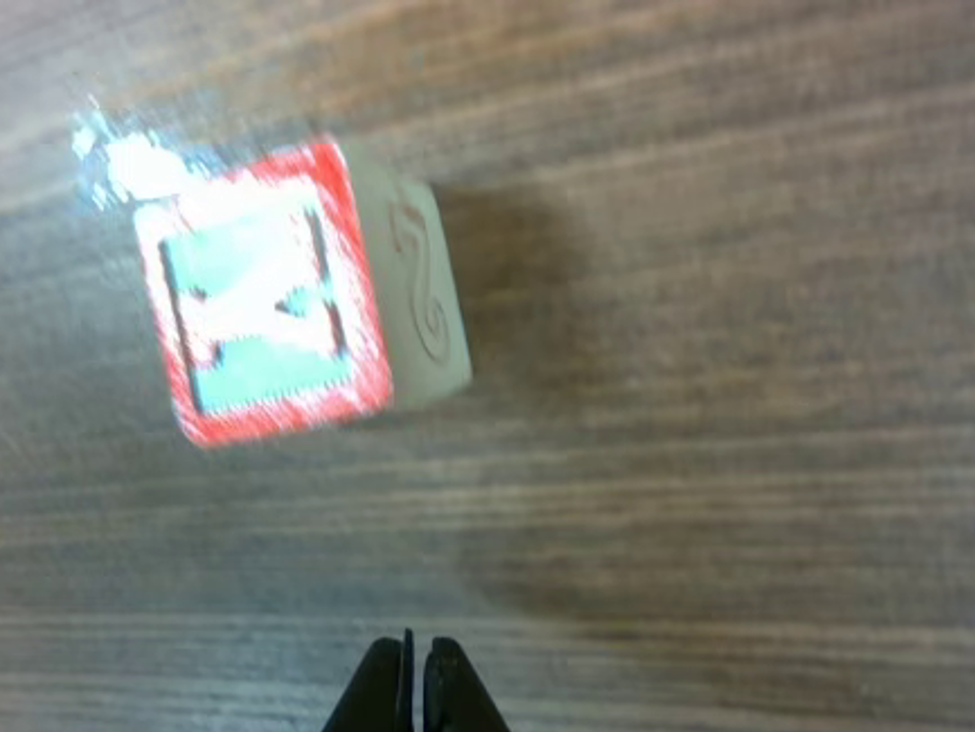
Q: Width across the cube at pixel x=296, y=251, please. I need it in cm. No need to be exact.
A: approx. 4 cm
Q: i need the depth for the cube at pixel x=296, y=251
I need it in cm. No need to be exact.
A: approx. 8 cm
